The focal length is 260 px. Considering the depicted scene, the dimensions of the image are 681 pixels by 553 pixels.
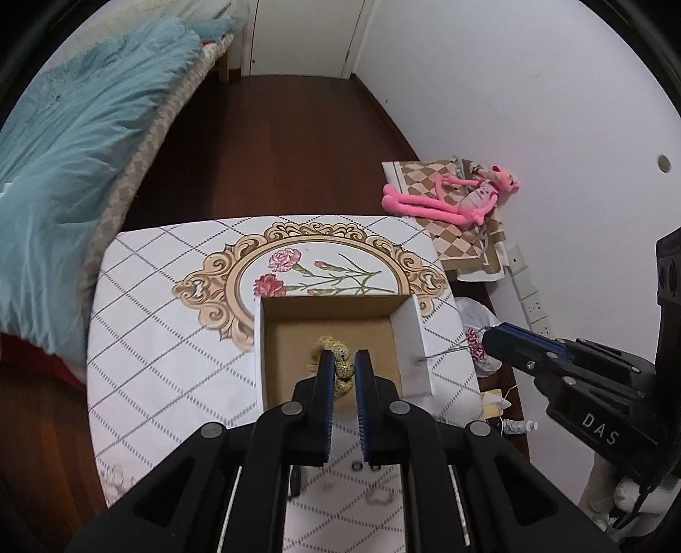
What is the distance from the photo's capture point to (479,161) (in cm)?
82.2

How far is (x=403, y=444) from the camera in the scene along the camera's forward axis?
0.068 m

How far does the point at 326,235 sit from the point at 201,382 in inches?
10.76

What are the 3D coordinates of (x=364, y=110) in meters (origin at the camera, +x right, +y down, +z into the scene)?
(0.151, -1.247, 1.513)

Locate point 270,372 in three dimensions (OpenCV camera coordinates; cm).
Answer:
(-8.4, 9.8, 28.8)

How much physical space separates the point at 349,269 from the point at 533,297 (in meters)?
0.694

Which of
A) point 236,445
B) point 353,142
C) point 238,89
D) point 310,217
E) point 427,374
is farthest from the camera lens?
point 238,89

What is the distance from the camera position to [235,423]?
25.5cm

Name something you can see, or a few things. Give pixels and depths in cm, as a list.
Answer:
- tabletop (170,361): 26.3 cm

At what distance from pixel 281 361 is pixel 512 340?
24.8cm

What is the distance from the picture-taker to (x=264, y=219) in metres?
0.381

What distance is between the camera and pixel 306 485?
240 millimetres

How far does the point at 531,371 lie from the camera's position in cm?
11.1

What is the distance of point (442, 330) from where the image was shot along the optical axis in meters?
0.369

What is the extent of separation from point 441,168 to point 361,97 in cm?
128.6

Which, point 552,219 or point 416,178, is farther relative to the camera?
point 416,178

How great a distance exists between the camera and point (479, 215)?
689mm

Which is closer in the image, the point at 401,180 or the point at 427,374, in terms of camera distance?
the point at 427,374
